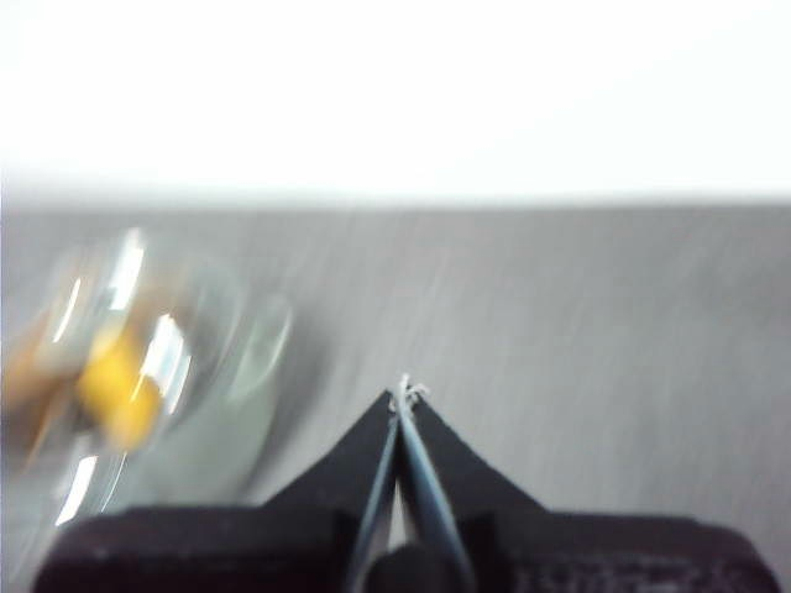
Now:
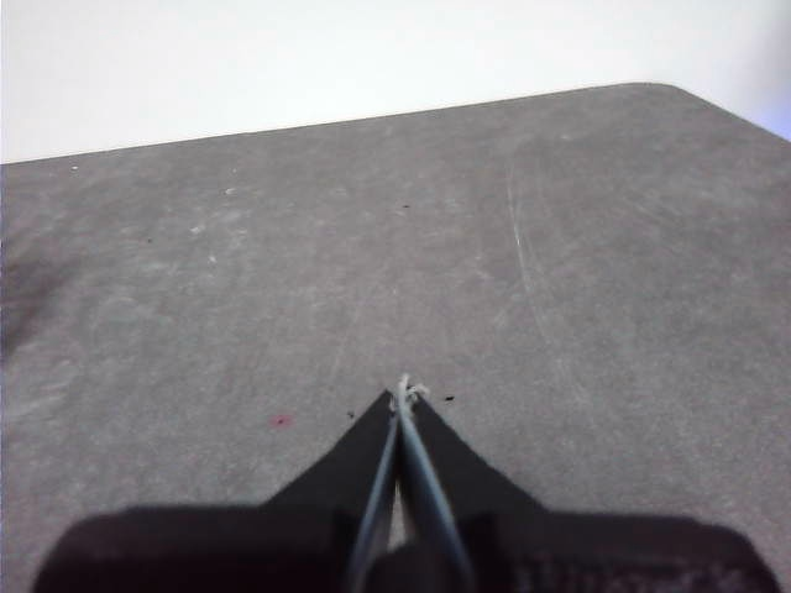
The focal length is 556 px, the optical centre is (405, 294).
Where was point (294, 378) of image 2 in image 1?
hidden
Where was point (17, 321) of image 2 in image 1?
[306, 379]
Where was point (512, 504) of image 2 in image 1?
on the gripper
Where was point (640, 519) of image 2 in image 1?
on the gripper
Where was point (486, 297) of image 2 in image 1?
[631, 450]
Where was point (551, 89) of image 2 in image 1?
[741, 193]
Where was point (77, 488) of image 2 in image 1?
hidden
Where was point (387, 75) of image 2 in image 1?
[585, 167]
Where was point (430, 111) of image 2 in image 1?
[617, 197]
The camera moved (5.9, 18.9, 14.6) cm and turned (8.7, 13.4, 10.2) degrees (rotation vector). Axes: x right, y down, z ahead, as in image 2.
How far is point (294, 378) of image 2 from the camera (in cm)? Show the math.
Match in image 1: hidden, so can't triangulate
Depth ≈ 31.9 cm
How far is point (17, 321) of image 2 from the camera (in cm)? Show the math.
Match in image 1: (306, 379)
Lens distortion: small
Without the rotation = (306, 379) rotated by (-8.7, -13.4, -10.2) degrees = (184, 508)
Shift in y = 508 − 321 = 187 px
Pixels from centre = 508 − 294 = 214 px
Depth = (focal length × move down − pixels from centre × move ahead) / shift = (556 × 18.9 − 214 × 14.6) / 187 = (10508.4 − 3124.4) / 187 = 7384 / 187 = 39.5 cm
